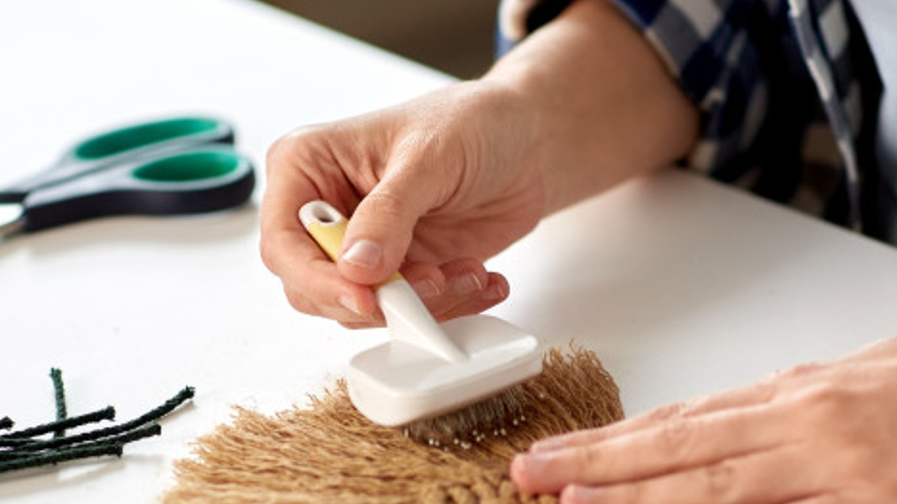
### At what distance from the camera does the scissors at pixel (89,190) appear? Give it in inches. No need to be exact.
38 inches

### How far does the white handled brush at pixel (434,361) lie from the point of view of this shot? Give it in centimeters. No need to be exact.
80 centimeters

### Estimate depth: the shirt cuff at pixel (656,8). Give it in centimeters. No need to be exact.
97 centimeters

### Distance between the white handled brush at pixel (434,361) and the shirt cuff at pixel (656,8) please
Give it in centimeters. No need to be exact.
23 centimeters

